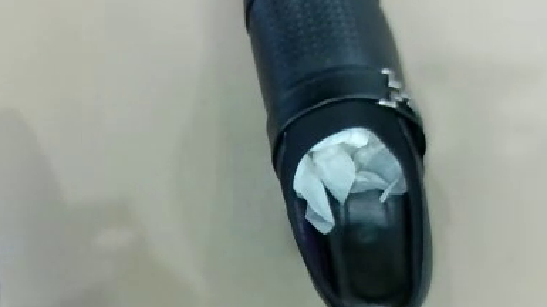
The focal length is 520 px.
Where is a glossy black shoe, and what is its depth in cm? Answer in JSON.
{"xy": [318, 30], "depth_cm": 26.8}
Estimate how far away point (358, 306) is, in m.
0.257
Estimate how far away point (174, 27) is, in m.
0.345
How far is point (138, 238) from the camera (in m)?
0.372
